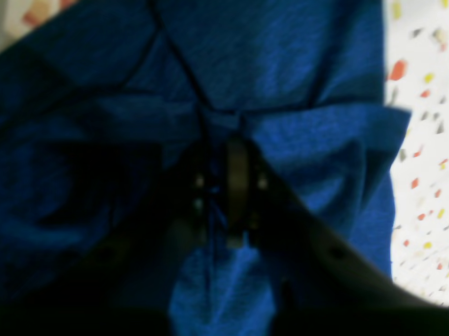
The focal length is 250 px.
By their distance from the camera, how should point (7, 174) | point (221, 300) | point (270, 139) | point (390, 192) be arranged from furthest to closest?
1. point (390, 192)
2. point (221, 300)
3. point (270, 139)
4. point (7, 174)

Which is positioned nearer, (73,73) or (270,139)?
(73,73)

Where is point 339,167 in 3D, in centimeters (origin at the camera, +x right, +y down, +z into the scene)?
(6.2, 0.0, 13.8)

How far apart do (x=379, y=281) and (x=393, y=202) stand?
0.154m

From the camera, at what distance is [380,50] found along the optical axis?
0.134m

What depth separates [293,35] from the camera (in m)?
0.113

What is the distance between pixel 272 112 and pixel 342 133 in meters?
0.043

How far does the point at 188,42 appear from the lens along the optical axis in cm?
9.8

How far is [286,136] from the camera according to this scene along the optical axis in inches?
4.71

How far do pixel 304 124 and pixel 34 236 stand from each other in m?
0.120

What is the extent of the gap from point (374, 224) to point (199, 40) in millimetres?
164

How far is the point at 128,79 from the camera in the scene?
0.309ft

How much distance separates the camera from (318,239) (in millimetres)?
67

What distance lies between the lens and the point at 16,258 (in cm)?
9.2

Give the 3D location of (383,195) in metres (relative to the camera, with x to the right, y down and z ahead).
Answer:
(0.110, 0.019, 0.175)

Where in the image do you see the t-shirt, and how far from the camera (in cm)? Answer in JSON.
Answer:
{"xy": [271, 61], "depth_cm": 11.2}

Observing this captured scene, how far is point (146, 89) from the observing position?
0.096 m

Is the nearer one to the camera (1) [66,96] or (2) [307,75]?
(1) [66,96]
